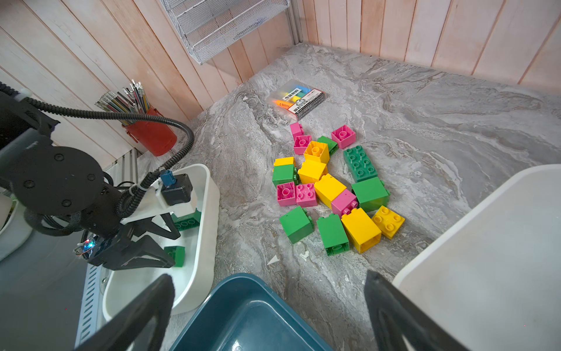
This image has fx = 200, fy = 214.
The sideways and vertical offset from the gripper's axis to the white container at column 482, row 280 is 22.9 cm right and 10.2 cm down.
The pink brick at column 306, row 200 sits 23.4 cm from the gripper's fingertips.
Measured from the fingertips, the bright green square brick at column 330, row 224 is 19.8 cm away.
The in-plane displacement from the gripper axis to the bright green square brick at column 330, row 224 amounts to 9.0 cm right and 9.6 cm down.
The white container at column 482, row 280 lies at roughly 20.7 cm from the camera.
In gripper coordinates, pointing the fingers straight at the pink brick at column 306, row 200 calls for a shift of 6.8 cm right and 9.5 cm down.
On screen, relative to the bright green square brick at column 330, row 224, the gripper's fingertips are lower.
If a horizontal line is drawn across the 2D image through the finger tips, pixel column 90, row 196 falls above it.
